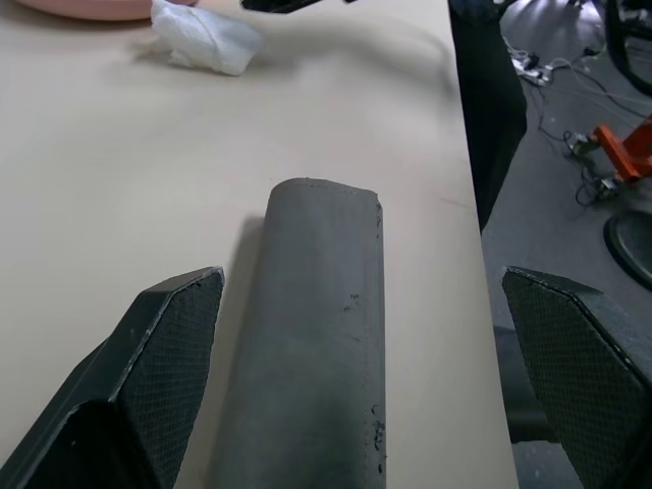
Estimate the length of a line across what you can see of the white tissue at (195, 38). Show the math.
Real span ≈ 7.2 cm
Edge pixels: (152, 28), (254, 52)
Apparent span = √((254 - 152)² + (52 - 28)²) = 105 px
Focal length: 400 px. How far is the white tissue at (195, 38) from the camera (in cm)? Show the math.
Depth = focal length · real span / apparent span = 400 · 7.2 / 105 = 27.4 cm
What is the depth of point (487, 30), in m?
0.98
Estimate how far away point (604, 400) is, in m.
0.07
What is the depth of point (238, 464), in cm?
11.8
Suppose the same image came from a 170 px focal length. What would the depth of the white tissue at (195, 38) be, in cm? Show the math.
Depth = focal length · real span / apparent span = 170 · 7.2 / 105 = 11.7 cm
